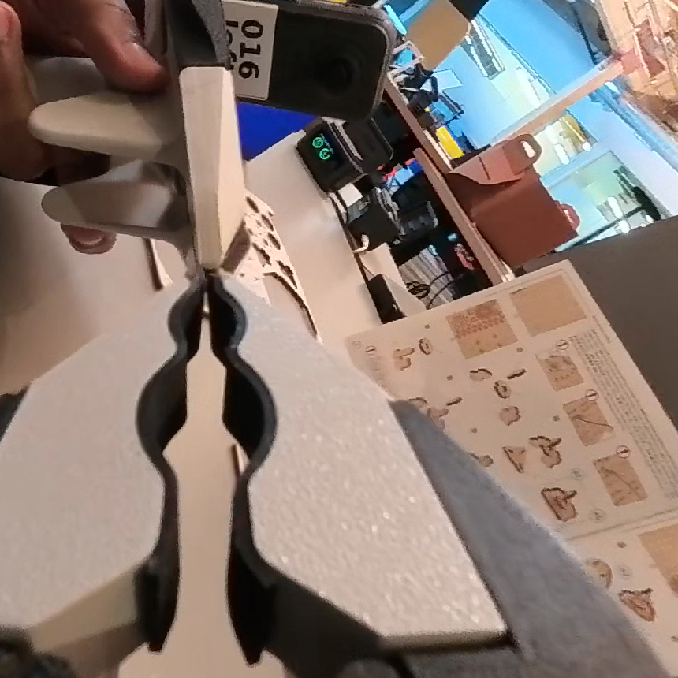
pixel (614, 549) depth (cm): 42.5
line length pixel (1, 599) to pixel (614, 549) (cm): 42.2
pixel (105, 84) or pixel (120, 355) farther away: pixel (105, 84)
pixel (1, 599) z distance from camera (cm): 6.0
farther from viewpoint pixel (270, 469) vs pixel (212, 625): pixel (212, 625)
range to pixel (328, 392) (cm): 9.8
